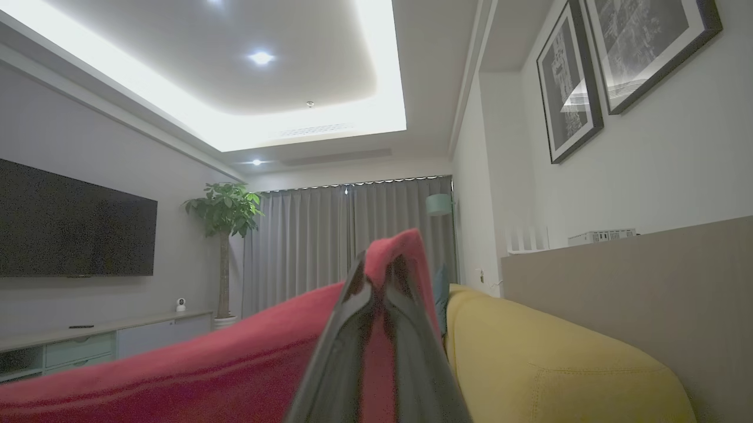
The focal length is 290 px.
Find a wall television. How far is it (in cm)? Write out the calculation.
Location: (70, 223)
Edges: (78, 180), (78, 277)
Span in pixels = 277 - 180 = 97 px
Physical span ≈ 72.0 cm
Distance from the camera = focal length × physical span / span in pixels = 290 × 72.0 / 97 = 215.3 cm
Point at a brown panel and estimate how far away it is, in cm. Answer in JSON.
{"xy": [647, 294], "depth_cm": 58.6}
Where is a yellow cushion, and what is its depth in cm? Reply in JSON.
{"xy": [546, 359], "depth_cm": 53.8}
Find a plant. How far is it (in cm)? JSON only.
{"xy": [223, 212], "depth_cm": 325.7}
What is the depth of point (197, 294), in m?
3.21
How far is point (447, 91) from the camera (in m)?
2.51
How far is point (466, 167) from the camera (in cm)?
272.1
